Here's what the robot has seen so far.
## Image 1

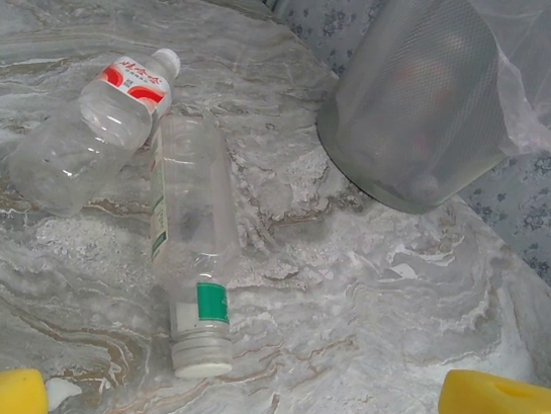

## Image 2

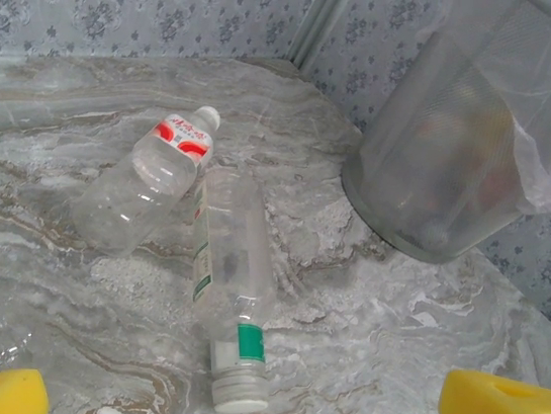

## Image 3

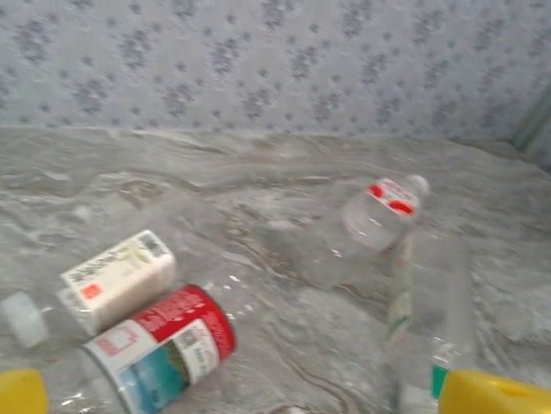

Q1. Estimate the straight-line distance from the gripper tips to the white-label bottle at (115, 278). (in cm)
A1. 23 cm, roughly.

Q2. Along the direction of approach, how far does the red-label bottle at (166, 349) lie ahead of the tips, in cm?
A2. The red-label bottle at (166, 349): 13 cm.

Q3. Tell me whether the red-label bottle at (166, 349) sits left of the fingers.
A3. Yes.

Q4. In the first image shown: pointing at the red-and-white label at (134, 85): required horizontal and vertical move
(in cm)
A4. Approximately 9 cm left and 5 cm up.

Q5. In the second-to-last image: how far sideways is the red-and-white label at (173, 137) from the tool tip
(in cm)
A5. Probably 7 cm left.

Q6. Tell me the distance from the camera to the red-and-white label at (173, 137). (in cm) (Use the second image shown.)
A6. Somewhere near 38 cm.

